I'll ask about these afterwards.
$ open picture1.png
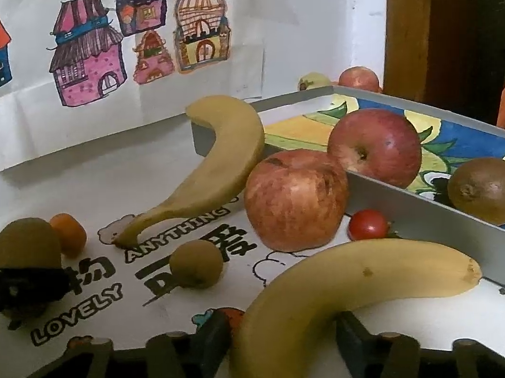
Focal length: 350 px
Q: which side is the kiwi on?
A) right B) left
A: A) right
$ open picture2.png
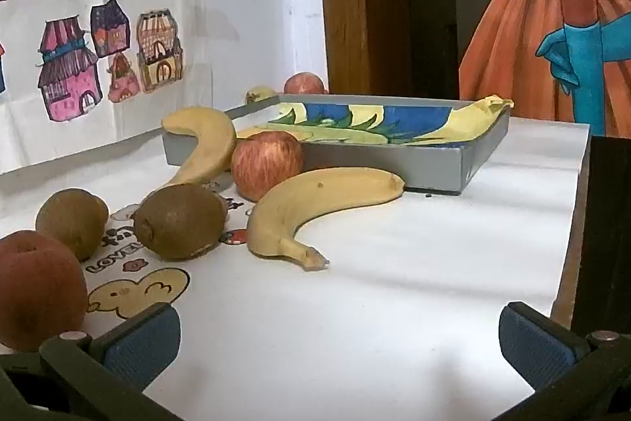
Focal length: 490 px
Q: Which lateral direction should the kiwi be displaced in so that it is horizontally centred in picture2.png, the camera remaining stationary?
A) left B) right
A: B) right
